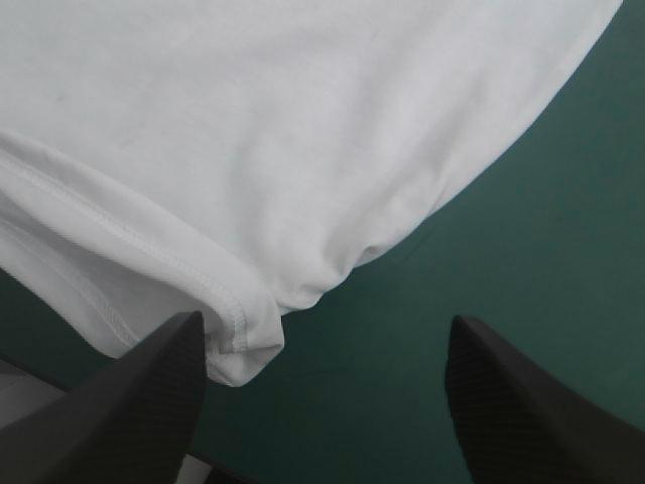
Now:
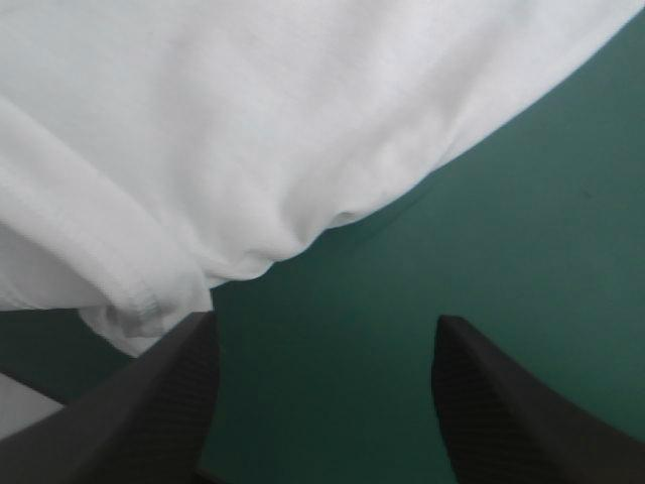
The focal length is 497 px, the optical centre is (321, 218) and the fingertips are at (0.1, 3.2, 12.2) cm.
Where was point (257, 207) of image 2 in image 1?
[305, 253]
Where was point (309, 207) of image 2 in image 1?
[344, 247]
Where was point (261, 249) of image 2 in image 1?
[312, 283]
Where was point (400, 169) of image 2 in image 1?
[407, 212]
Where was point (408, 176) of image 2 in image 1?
[414, 217]
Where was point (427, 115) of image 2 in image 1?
[421, 173]
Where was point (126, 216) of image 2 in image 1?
[220, 258]
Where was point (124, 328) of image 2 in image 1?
[219, 341]
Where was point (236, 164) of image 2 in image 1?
[287, 225]
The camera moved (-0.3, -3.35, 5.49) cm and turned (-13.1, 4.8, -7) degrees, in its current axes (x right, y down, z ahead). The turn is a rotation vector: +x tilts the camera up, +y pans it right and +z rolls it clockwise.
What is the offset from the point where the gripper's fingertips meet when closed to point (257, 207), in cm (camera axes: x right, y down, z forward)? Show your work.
Match in image 1: (305, 253)
Lens distortion: small
With the camera's turn undone = (305, 253) rotated by (13.1, -4.8, 7) degrees = (265, 134)
Shift in y = 134 - 207 = -73 px
Pixels from centre = 134 - 218 = -84 px
Depth = (focal length * move down - pixels from centre * move ahead) / shift = (497 * (-3.35) - (-84) * 5.49) / (-73) = (-1664.95 - (-461.16)) / (-73) = -1203.79 / (-73) = 16.5 cm
Right of the camera = (x - centre x) * depth / focal length = (257 - 321) * 16.5 / 497 = -2.1 cm
Down from the camera = (y - centre y) * depth / focal length = (207 - 218) * 16.5 / 497 = -0.4 cm
From the fingertips = (right, down, depth) - fingertips = (-2.1, -0.4, 16.5) - (0.1, 3.2, 12.2) = (-2.2, -3.6, 4.3) cm
Between the fingers? no
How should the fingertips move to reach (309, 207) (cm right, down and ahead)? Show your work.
Match in image 1: (344, 247)
Lens distortion: small
With the camera's turn undone = (344, 247) rotated by (13.1, -4.8, 7) degrees = (306, 133)
Shift in y = 133 - 207 = -74 px
Pixels from centre = 133 - 218 = -85 px
Depth = (focal length * move down - pixels from centre * move ahead) / shift = (497 * (-3.35) - (-85) * 5.49) / (-74) = (-1664.95 - (-466.65)) / (-74) = -1198.3 / (-74) = 16.2 cm
Right of the camera = (x - centre x) * depth / focal length = (309 - 321) * 16.2 / 497 = -0.4 cm
Down from the camera = (y - centre y) * depth / focal length = (207 - 218) * 16.2 / 497 = -0.4 cm
From the fingertips = (right, down, depth) - fingertips = (-0.4, -0.4, 16.2) - (0.1, 3.2, 12.2) = (-0.5, -3.6, 4.0) cm
Between the fingers? no
